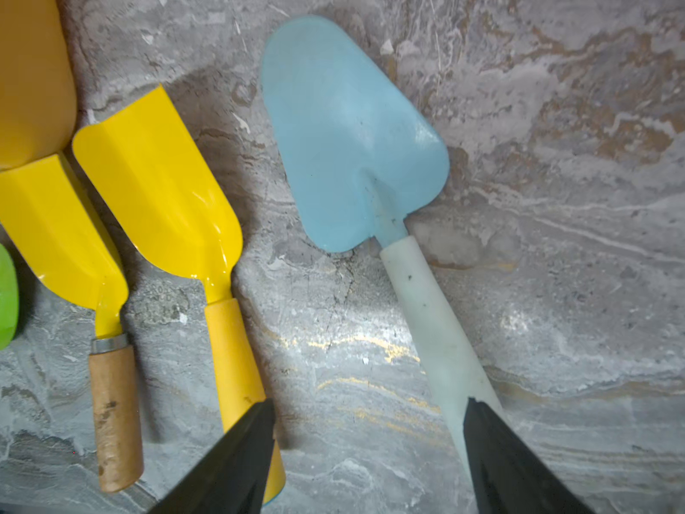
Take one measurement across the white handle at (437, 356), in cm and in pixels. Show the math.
True span ≈ 2.3 cm
Endpoints: (421, 364), (469, 342)
Apparent span = √((469 − 421)² + (364 − 342)²) = 53 px
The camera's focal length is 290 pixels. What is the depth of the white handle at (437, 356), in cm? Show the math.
Depth = focal length × true span / apparent span = 290 × 2.3 / 53 = 12.6 cm
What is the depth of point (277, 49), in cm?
12.4
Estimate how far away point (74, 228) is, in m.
0.182
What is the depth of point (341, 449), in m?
0.172
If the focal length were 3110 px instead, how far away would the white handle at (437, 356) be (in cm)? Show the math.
Depth = focal length × true span / apparent span = 3110 × 2.3 / 53 = 135.0 cm
